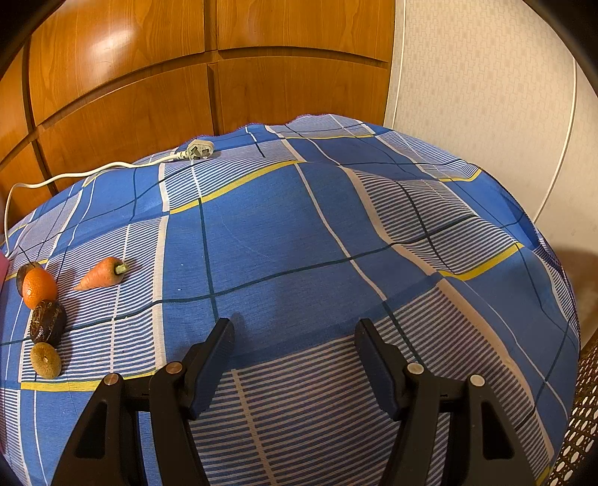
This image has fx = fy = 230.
- pixel (316, 374)-pixel (207, 165) closer to camera: pixel (316, 374)
- pixel (210, 139) to pixel (141, 249) straight line: 274 mm
- pixel (248, 372) camera range: 103 mm
- est. distance pixel (248, 372) to pixel (332, 95): 493 mm
- depth reading for pixel (141, 249): 160 mm
- excess range of pixel (210, 139) relative to pixel (159, 352): 240 mm
- distance between pixel (159, 352) and pixel (316, 374): 85 mm
- pixel (332, 95) range from camera: 381 mm
